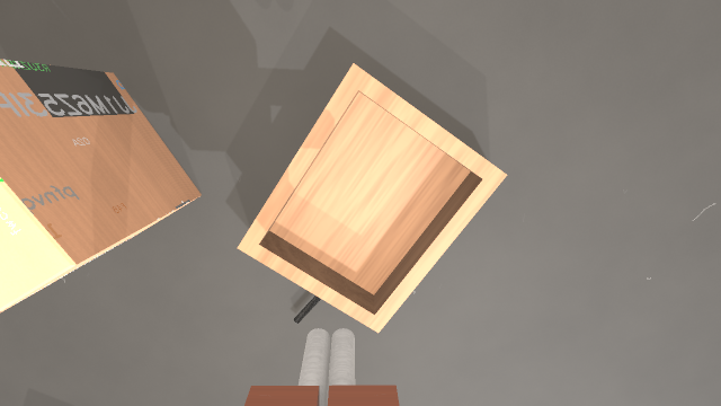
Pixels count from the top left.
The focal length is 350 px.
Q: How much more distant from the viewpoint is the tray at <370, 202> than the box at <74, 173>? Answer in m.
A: approx. 0.063 m
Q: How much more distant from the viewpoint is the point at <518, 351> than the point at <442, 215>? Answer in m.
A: approx. 0.034 m
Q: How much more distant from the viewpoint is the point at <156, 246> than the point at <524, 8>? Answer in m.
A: approx. 0.036 m
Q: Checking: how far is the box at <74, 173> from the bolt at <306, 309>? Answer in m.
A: approx. 0.126 m
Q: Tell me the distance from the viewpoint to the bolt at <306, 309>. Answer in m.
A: approx. 0.199 m
